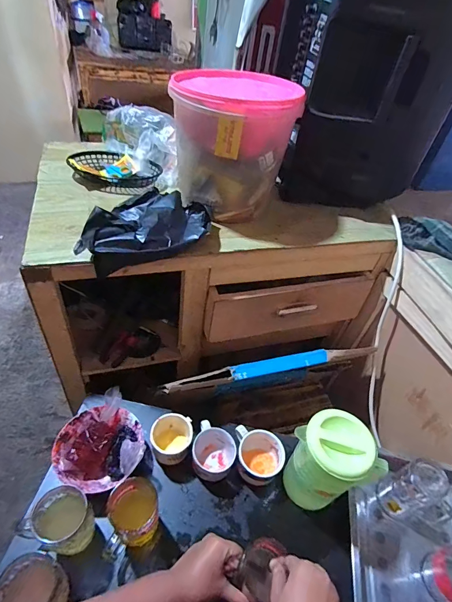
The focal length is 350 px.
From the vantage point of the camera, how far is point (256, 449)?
0.705 metres

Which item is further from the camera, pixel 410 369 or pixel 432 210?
pixel 432 210

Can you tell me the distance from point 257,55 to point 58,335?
106.6 centimetres

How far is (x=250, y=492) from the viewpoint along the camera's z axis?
66.8 centimetres

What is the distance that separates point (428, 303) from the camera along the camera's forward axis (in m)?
0.746

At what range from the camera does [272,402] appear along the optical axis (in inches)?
37.27

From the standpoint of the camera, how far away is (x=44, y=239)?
2.149ft

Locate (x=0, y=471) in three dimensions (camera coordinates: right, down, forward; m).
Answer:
(-0.871, 0.659, 1.342)

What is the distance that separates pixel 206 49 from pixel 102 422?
57.86 inches

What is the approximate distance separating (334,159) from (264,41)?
2.023 feet

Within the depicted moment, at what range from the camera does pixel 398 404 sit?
88.0 cm

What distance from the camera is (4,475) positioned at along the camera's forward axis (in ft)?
4.390

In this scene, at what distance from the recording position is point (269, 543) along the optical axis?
54.3 centimetres

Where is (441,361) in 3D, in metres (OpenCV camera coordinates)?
(0.468, 0.132, 0.755)

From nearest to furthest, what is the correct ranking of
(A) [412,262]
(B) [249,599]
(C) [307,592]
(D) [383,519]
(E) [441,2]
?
(C) [307,592] < (B) [249,599] < (E) [441,2] < (D) [383,519] < (A) [412,262]

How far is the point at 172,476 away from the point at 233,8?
1.419 metres

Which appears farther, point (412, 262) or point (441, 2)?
point (412, 262)

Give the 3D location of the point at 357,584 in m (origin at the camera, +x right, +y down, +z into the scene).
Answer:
(0.209, 0.452, 0.552)

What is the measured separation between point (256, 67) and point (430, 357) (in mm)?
1045

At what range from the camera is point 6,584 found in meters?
0.463

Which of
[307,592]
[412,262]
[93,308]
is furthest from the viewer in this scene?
[93,308]

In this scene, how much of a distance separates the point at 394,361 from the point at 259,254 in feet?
1.514

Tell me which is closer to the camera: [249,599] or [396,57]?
[249,599]
